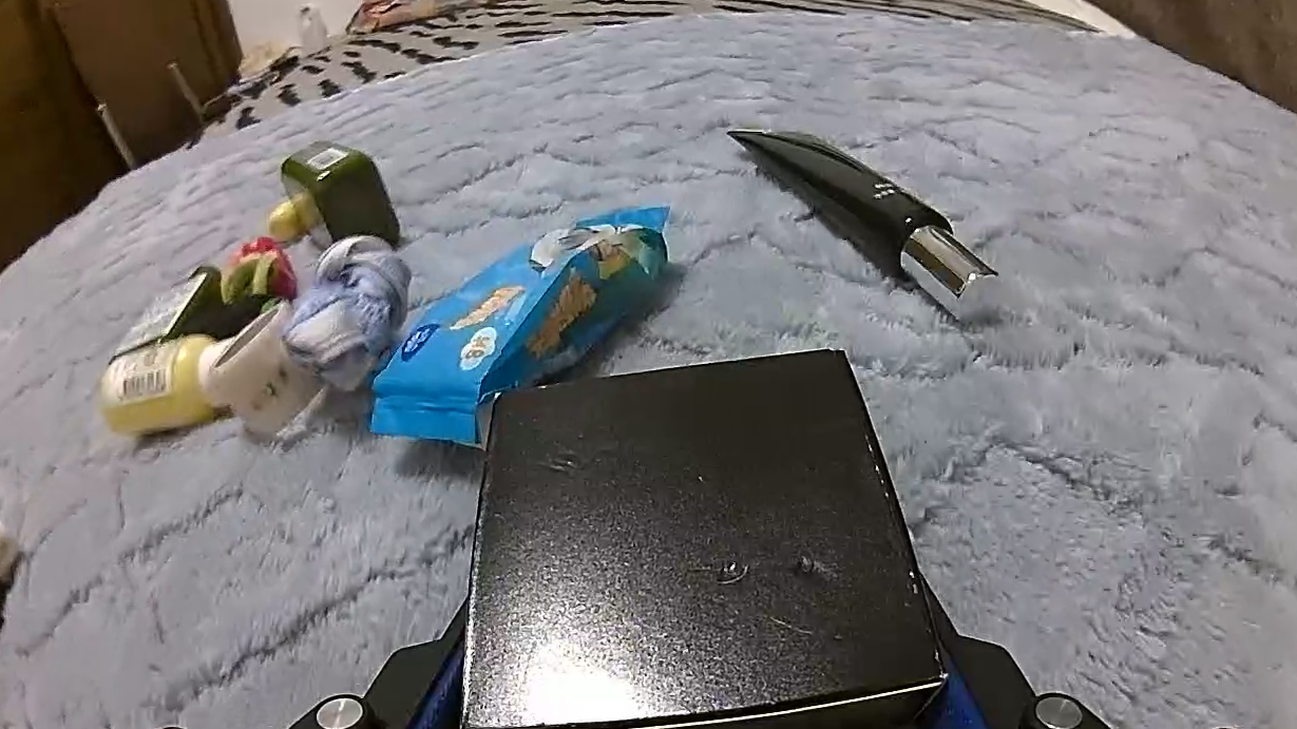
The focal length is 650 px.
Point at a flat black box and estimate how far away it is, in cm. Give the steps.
Pixel: (694, 532)
Endpoints: (470, 589), (908, 533)
Size in pixels = √((908 − 470)² + (589 − 533)²) = 442 px
Physical size ≈ 6.9 cm
Distance from the camera = focal length × physical size ÷ size in pixels = 650 × 6.9 ÷ 442 = 10.1 cm
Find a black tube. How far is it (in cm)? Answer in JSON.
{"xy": [862, 212], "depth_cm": 18.4}
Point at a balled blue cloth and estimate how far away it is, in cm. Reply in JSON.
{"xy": [345, 306], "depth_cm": 14.8}
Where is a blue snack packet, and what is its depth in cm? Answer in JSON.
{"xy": [526, 318], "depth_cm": 14.1}
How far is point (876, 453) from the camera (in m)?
0.110
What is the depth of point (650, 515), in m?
0.104
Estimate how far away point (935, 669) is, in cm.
8.3
